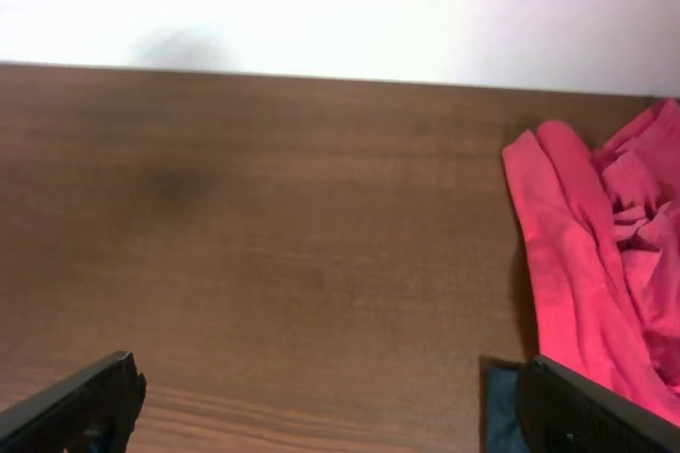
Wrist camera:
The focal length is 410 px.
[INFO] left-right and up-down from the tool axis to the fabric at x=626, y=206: right: 30 cm, then down: 8 cm
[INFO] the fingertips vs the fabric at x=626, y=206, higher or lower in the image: lower
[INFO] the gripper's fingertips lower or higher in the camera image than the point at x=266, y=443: higher
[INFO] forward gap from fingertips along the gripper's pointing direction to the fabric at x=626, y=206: 31 cm
